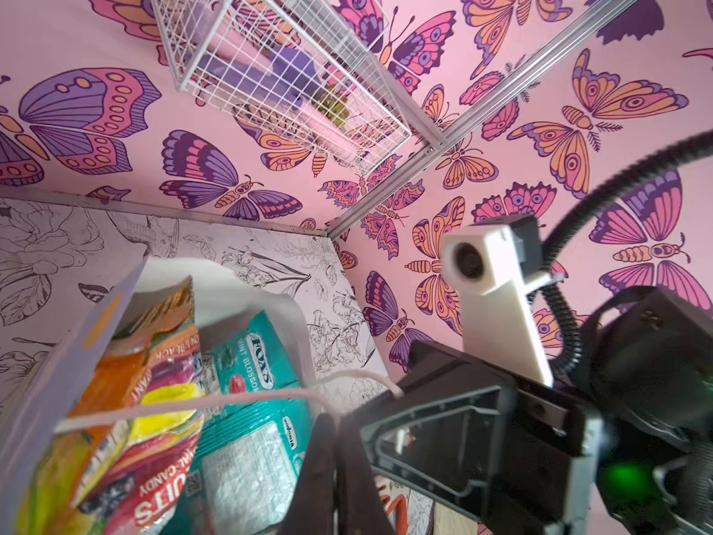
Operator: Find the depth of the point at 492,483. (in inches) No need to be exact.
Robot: 6 inches
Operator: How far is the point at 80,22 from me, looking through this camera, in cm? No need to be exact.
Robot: 28 centimeters
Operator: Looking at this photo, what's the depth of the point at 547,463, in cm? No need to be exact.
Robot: 15 centimeters
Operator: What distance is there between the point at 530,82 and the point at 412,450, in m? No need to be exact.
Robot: 0.81 meters
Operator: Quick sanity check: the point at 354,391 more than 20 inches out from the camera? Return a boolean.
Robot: True
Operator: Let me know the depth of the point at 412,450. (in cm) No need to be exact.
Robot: 16 centimeters
